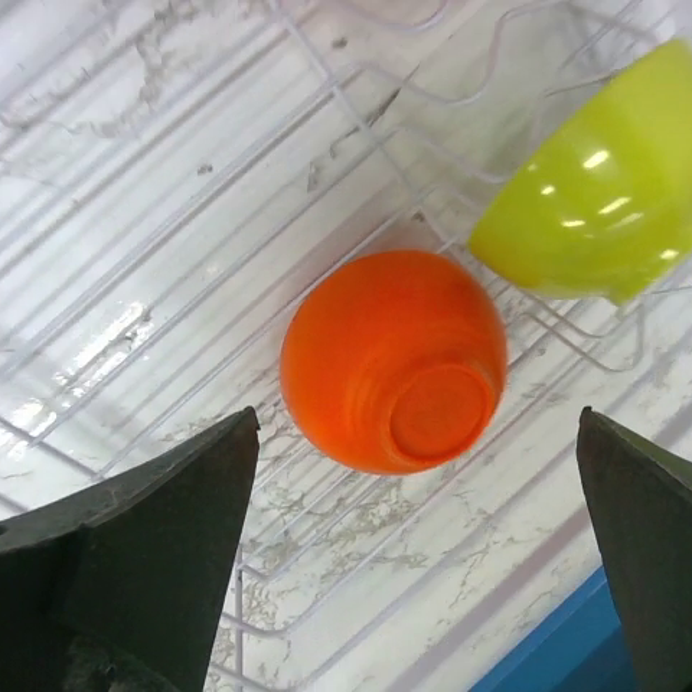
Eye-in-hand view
If the robot picked up the lime-green bowl at pixel (609, 205), it would carry it to the orange bowl at pixel (394, 346) by moving it to the left in the frame.
Left/right direction to push the orange bowl at pixel (394, 346) to the dish rack at pixel (180, 159): left.
Toward the orange bowl at pixel (394, 346), the dish rack at pixel (180, 159) must move in the image in this vertical direction: down.
For the lime-green bowl at pixel (609, 205) versus the orange bowl at pixel (394, 346) in the camera frame, the vertical direction is up.
